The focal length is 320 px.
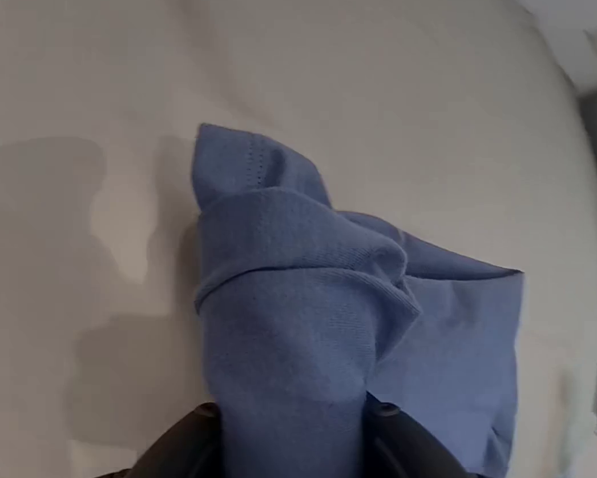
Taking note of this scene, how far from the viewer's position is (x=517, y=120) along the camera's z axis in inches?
13.83

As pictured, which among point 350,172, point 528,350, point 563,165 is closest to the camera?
point 350,172

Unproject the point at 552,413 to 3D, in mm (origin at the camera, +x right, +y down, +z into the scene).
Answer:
(347, 232, 309)

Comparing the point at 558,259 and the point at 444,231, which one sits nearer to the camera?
the point at 444,231

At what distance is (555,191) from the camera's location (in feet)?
1.243

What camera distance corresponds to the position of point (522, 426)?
0.876 feet

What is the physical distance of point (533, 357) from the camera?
284 millimetres

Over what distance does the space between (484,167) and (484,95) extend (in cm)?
11.0

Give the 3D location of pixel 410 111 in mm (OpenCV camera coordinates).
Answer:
(89, -102, 237)

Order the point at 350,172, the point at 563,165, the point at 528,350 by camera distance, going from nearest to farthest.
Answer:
the point at 350,172, the point at 528,350, the point at 563,165

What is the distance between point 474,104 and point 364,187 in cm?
20.4

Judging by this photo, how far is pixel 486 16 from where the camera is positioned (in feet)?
1.343

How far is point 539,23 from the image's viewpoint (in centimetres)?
67.0

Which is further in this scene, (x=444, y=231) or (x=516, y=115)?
(x=516, y=115)

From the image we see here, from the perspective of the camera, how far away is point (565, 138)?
47.4cm

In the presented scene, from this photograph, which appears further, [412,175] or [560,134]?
[560,134]

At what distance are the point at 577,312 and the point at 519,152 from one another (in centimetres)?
27.4

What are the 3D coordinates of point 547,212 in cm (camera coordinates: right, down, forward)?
(32.9, -3.7, 34.8)

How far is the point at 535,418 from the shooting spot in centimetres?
28.3

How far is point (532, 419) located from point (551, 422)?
0.081 meters

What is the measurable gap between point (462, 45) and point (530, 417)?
45.1cm

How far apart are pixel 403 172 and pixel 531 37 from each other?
72.1 centimetres

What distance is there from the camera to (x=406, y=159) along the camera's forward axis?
0.734 ft
